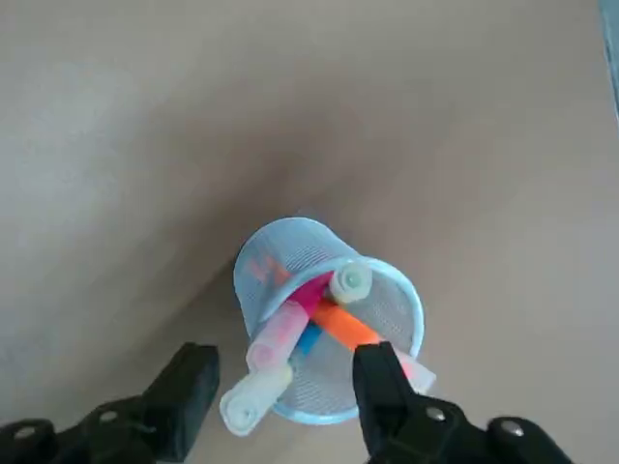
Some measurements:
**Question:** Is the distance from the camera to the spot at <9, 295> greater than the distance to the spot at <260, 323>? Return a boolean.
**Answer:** True

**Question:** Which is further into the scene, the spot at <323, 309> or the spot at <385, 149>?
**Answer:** The spot at <385, 149>.

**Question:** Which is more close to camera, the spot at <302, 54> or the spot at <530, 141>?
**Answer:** The spot at <302, 54>.

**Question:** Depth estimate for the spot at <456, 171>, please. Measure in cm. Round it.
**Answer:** ~29 cm.

